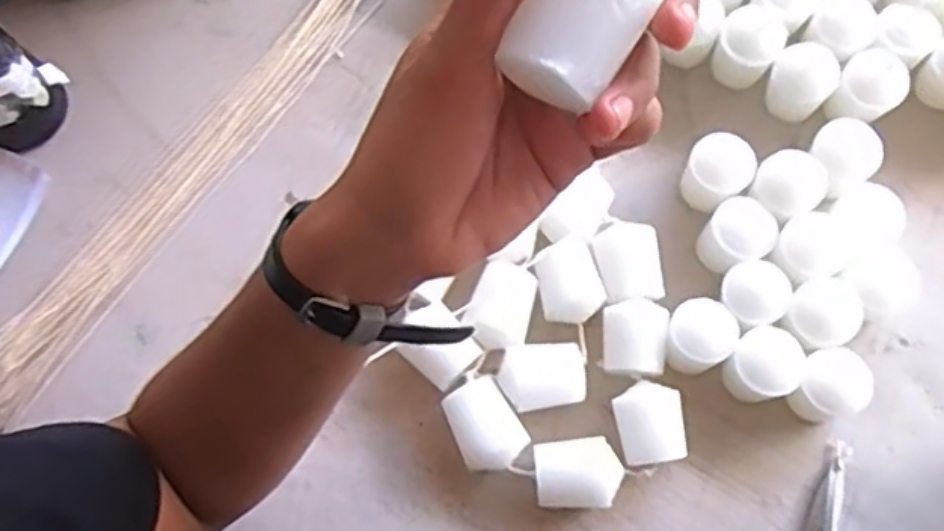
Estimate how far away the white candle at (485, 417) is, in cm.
48.7
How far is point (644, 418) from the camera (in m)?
0.47
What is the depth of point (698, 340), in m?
0.48
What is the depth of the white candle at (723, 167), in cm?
52.4
